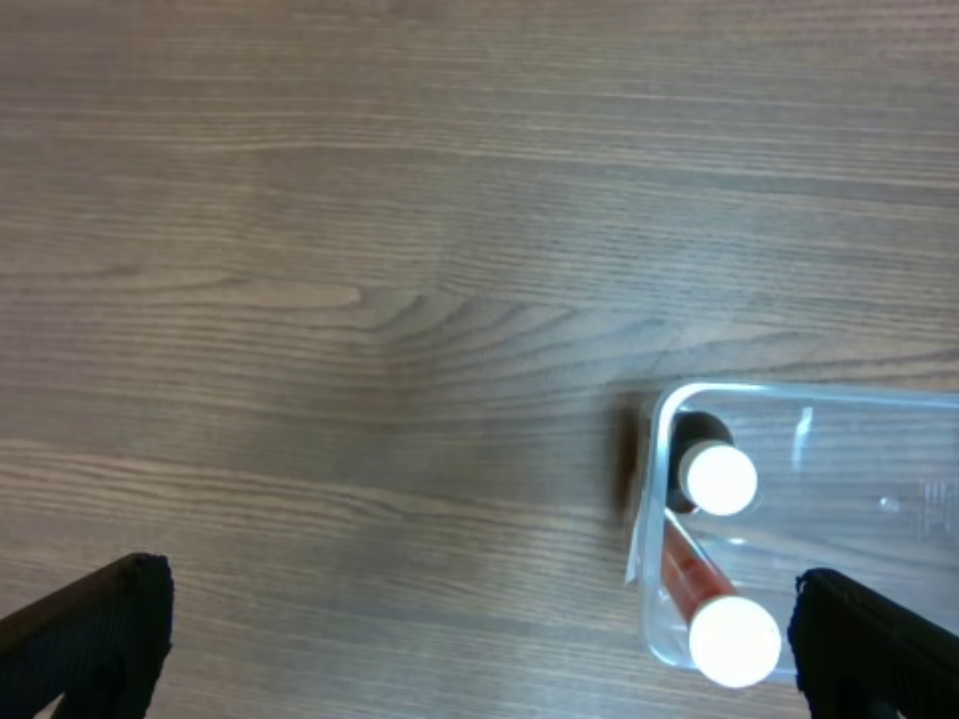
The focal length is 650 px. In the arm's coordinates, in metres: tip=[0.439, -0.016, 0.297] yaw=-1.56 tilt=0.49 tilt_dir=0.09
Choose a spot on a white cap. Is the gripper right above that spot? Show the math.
White cap: pixel (714, 470)
Where the gripper would land: (500, 436)
Gap right in the image ≈ 0.092 m
Gap up in the image ≈ -0.005 m
Image right, in the arm's axes = (cos(yaw), sin(yaw)) = (cos(-1.56), sin(-1.56)) = (0.011, -1.000)
Image up, in the arm's axes = (-sin(yaw), cos(yaw)) = (1.000, 0.011)
Move = gap right × image right + gap up × image up = 0.092 × (0.011, -1.000) + (-0.005) × (1.000, 0.011) = (-0.004, -0.092) m
New position = tip + move = (0.439, -0.016) + (-0.004, -0.092) = (0.435, -0.108) m
Length of the move = √((-0.004)² + (-0.092)²) = 0.092 m
Lined up (within 0.02 m)? 0.092 ≥ 0.02, so no
